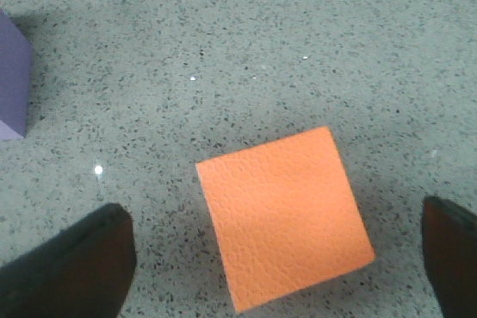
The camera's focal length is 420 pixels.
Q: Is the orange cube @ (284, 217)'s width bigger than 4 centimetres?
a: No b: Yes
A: b
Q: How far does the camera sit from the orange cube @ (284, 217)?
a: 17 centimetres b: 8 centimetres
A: a
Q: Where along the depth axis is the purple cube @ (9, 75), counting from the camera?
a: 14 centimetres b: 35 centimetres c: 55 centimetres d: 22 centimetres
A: d
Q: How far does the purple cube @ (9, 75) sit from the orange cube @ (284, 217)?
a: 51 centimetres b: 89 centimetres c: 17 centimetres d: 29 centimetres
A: c
